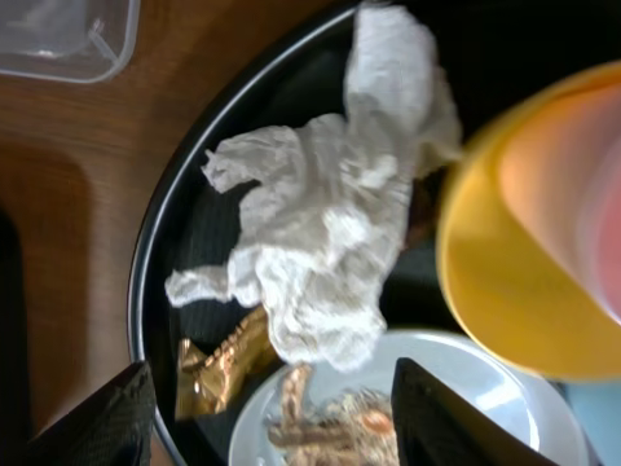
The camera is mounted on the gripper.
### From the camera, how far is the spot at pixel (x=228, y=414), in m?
The camera sees the spot at pixel (x=228, y=414) at a depth of 0.248m.

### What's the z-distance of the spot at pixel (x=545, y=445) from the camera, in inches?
The camera is separated from the spot at pixel (x=545, y=445) by 9.5in.

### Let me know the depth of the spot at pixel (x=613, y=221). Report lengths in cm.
Along the camera's viewing axis, the spot at pixel (x=613, y=221) is 11.6cm out.

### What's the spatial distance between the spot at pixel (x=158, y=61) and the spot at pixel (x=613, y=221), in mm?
Taking depth into account, the spot at pixel (x=158, y=61) and the spot at pixel (x=613, y=221) are 181mm apart.

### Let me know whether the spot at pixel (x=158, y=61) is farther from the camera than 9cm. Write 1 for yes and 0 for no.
1

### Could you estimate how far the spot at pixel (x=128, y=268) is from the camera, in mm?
In camera coordinates, the spot at pixel (x=128, y=268) has a depth of 221mm.

